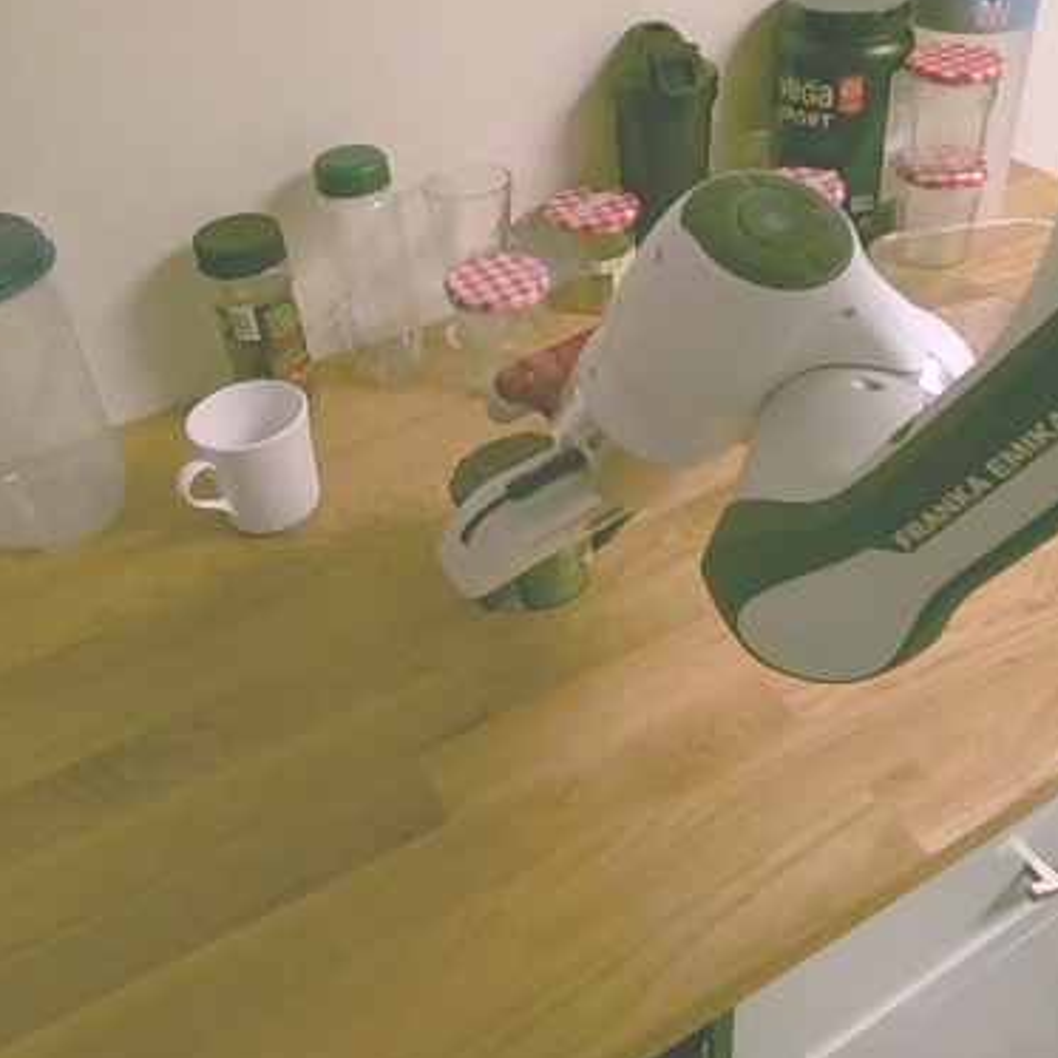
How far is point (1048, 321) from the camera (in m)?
0.334
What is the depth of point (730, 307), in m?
0.444
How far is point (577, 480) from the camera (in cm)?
56.7
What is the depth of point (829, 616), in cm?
42.3
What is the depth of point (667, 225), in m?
0.465
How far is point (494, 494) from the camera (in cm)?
55.1
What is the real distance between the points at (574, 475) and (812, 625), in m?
0.177
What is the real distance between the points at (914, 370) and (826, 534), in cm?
10.3
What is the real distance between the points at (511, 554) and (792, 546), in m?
0.183
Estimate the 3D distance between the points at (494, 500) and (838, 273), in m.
0.195
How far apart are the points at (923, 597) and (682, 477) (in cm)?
16.1
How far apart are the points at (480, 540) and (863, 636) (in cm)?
20.8
